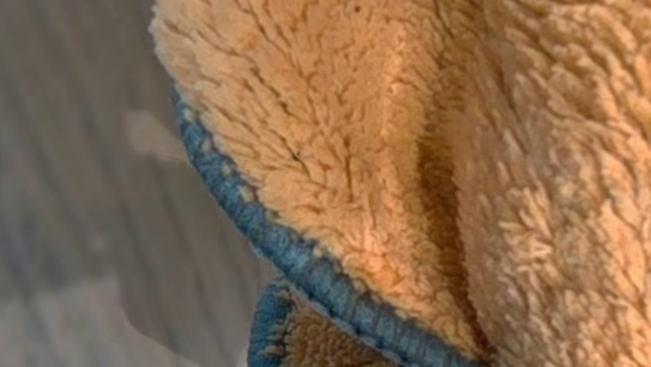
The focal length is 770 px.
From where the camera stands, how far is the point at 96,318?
22.4 centimetres

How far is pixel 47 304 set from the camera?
219 millimetres

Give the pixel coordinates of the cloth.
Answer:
[558,109]

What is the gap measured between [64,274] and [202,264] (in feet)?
0.113

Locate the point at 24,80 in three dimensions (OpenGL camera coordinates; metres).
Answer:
(-0.067, 0.023, -0.197)

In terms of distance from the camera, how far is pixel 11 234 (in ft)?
0.687

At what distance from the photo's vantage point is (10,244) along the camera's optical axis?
21.1 centimetres

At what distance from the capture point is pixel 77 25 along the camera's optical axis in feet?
0.642

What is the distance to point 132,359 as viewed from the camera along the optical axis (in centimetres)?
23.2

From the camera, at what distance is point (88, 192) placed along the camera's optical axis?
0.211 m

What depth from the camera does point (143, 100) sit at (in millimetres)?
206

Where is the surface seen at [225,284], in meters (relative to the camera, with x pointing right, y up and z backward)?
(-0.028, -0.029, -0.232)
